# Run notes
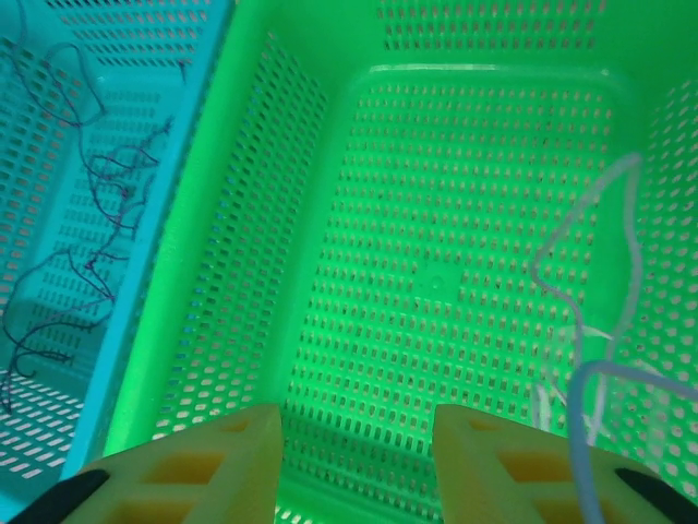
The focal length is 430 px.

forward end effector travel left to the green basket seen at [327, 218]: 22.0 cm
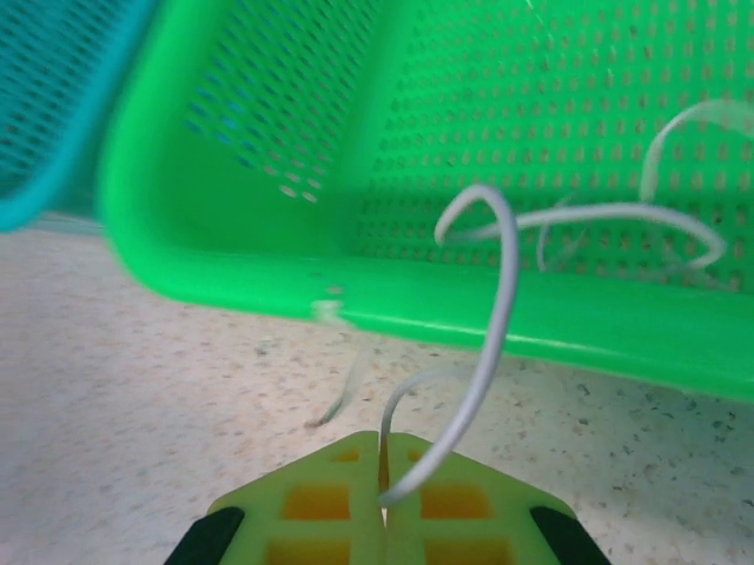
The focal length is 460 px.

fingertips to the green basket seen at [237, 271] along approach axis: 3.3 cm
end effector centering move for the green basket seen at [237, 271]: left 3.6 cm; up 2.7 cm
